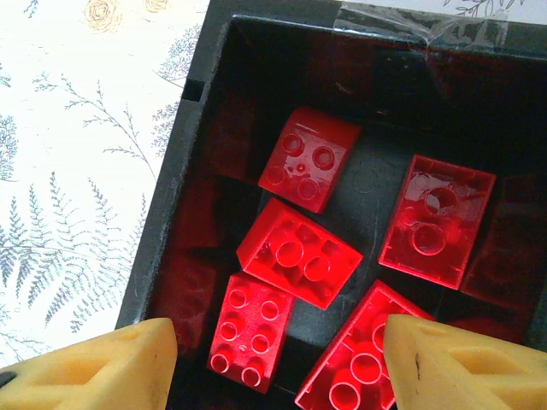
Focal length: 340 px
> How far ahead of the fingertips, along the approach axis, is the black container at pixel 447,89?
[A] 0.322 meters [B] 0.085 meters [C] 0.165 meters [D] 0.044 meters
D
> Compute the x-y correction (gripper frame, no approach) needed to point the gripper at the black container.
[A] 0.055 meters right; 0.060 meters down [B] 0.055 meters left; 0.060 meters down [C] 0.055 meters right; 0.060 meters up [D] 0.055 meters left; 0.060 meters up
C
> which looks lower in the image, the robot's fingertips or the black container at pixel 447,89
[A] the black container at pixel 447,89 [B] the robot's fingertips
B
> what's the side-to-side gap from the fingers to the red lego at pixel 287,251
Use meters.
0.004 meters right.
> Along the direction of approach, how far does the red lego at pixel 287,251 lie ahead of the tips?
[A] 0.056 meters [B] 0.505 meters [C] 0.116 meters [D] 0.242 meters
A
